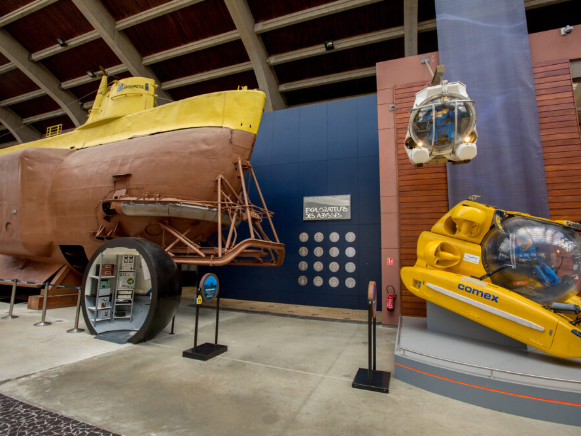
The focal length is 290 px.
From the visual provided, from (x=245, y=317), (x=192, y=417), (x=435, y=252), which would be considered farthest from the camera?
(x=245, y=317)

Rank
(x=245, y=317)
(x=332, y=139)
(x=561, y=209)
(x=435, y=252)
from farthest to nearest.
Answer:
(x=332, y=139), (x=245, y=317), (x=561, y=209), (x=435, y=252)

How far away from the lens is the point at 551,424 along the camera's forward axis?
2.78 meters

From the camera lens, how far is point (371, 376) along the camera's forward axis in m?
3.77

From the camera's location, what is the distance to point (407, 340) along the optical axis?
4.37 m

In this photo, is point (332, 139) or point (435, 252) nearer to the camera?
point (435, 252)

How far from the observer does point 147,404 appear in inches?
120

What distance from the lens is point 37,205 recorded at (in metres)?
8.13

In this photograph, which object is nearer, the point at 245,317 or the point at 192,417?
the point at 192,417

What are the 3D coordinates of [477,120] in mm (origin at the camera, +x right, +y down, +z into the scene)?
(4076, -2134, 6324)

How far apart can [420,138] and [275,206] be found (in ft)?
20.4

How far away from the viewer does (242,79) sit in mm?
16973

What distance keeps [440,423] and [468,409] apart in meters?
0.54

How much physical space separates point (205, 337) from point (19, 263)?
7757mm

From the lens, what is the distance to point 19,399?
3100mm

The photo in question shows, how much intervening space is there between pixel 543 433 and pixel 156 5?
62.9 ft

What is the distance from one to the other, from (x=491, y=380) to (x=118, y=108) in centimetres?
1113

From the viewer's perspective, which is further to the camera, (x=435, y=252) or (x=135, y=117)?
(x=135, y=117)

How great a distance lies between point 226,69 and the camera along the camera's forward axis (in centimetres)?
1637

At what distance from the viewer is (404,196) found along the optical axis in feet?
22.5

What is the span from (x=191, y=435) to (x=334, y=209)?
7.74 meters

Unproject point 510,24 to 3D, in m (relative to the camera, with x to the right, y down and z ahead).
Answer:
(4.75, -4.19, 6.27)

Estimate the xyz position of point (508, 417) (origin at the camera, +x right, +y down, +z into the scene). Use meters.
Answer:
(2.18, 1.99, 2.90)
